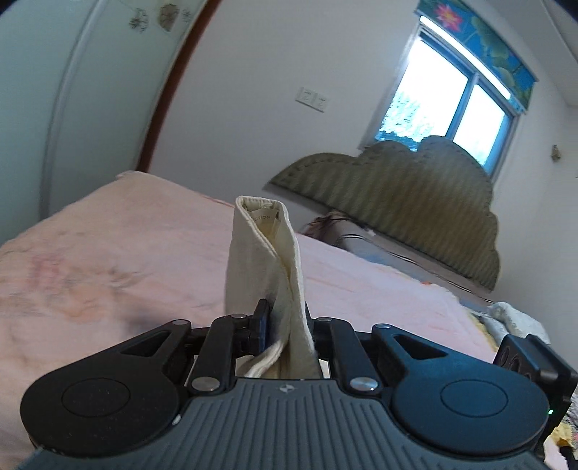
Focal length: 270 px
Depth of the pink blanketed bed located at column 108, row 260 from the viewer? Use centimeters. Round it. Leave out the unit. Answer: 35
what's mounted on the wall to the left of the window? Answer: a white switch plate
Identify whichever of point column 132, row 55 and point column 475, row 52 lies farther from the camera. Answer: point column 475, row 52
For this photo, is point column 279, row 177 or point column 313, row 389 closer to the camera? Answer: point column 313, row 389
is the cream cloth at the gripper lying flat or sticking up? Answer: sticking up
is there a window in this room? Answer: Yes, there's a window on the far wall.
Which one is farther, camera-wise: point column 168, row 379 or the padded olive headboard located at column 415, row 203? Answer: padded olive headboard located at column 415, row 203
